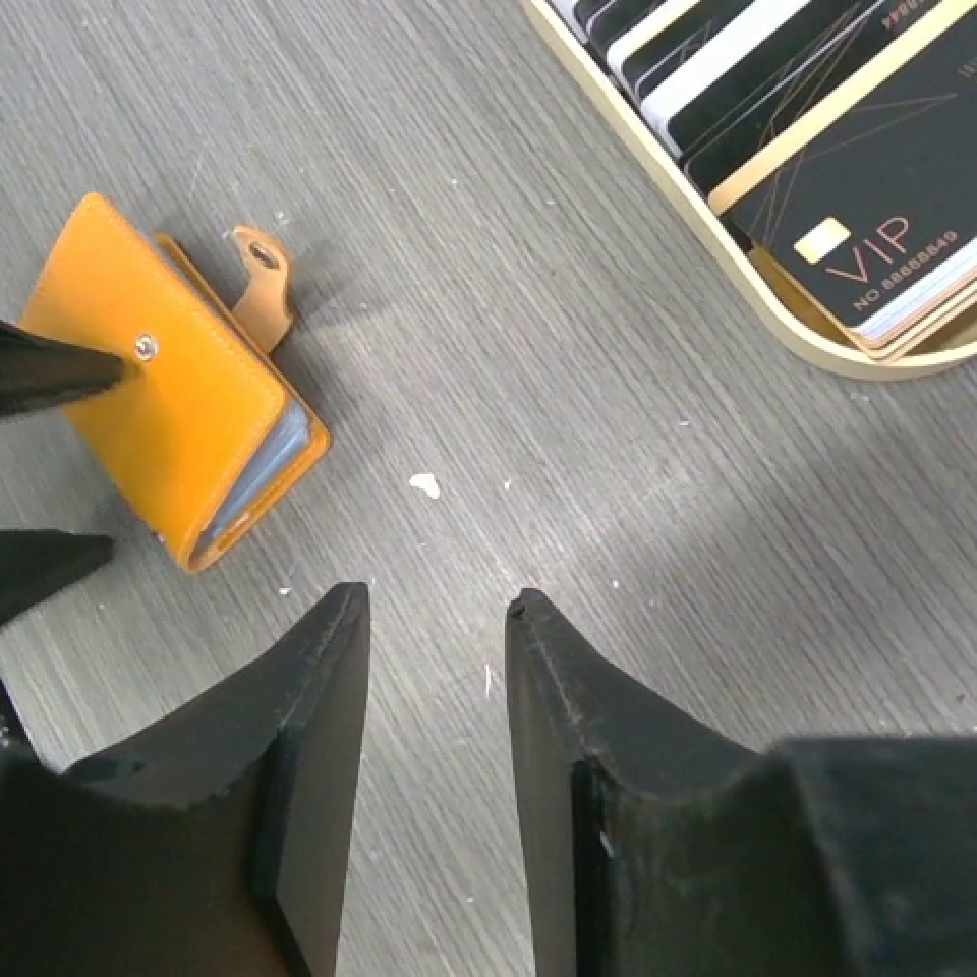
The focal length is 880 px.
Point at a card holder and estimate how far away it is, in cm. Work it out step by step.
Position in the image: (204, 436)
Endpoints: (83, 200), (284, 489)
Apparent size = sqrt((284 - 83)**2 + (489 - 200)**2) = 352 px
Physical size ~ 11.4 cm
Depth = focal length * physical size / apparent size = 880 * 11.4 / 352 = 28.5 cm
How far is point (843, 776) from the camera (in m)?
0.03
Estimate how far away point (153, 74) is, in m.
0.32
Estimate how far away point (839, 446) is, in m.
0.24
